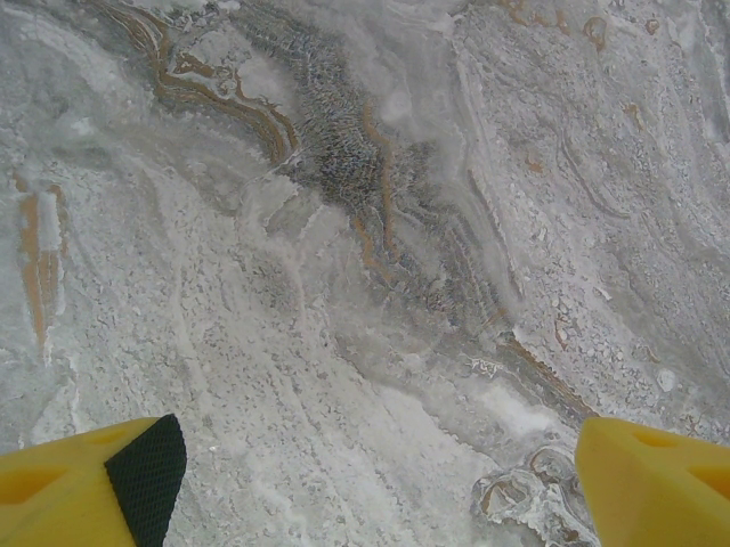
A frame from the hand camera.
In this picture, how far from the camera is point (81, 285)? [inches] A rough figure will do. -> 6in
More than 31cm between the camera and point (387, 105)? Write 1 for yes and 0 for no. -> 0
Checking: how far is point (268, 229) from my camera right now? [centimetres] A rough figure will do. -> 17cm
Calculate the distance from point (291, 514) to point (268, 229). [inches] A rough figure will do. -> 4in
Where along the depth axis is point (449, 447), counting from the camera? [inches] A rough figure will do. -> 7in
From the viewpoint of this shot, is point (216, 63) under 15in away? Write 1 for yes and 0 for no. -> 1
